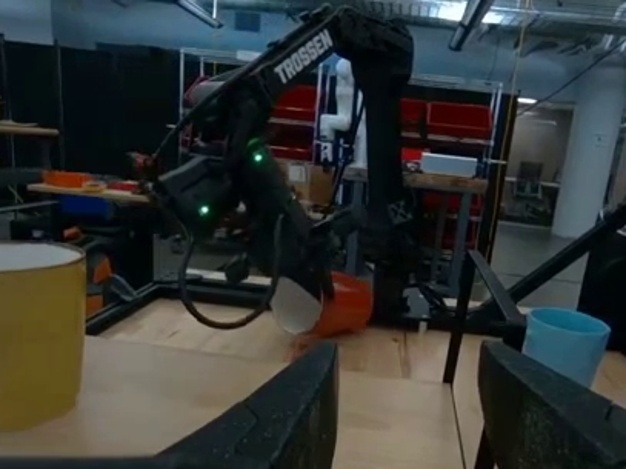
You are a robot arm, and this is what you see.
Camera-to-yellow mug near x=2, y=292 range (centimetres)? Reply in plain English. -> Close to 30.8 centimeters.
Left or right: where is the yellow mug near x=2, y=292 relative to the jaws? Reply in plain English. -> The yellow mug near x=2, y=292? left.
